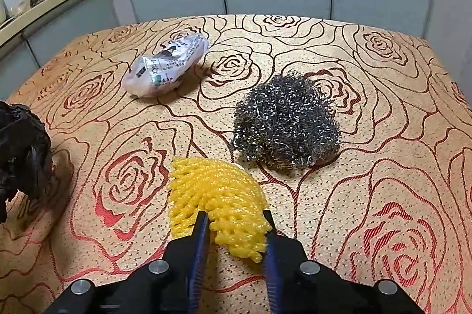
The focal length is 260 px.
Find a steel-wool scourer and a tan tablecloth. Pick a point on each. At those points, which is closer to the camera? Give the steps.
Steel-wool scourer: pixel (285, 125), depth ~ 13.5 cm
Tan tablecloth: pixel (383, 142), depth ~ 16.2 cm
Comparison: 13.5 < 16.2
Answer: steel-wool scourer
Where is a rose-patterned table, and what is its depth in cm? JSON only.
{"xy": [404, 175], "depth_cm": 14.2}
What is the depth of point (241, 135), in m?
0.15
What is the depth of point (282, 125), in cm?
13.5
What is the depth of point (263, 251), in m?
0.10
